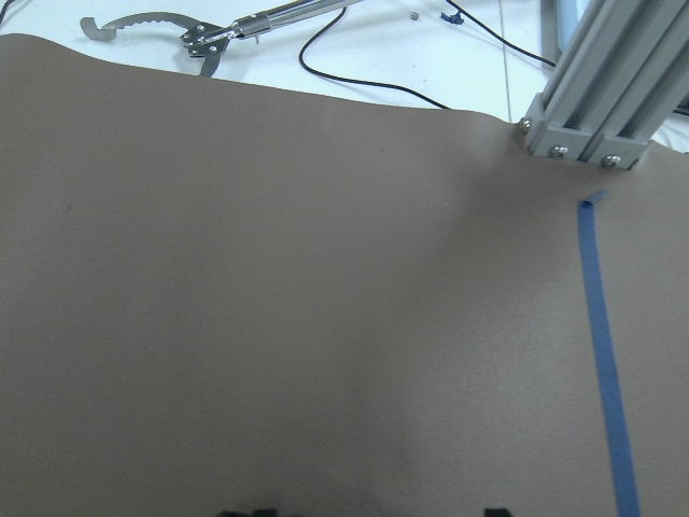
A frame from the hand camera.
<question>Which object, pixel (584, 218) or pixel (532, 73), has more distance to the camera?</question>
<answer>Pixel (532, 73)</answer>
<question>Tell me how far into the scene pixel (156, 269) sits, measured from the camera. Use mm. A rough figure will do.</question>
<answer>243 millimeters</answer>
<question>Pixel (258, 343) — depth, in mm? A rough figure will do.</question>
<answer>228 millimeters</answer>
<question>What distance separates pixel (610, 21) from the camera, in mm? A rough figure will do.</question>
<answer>235 millimeters</answer>
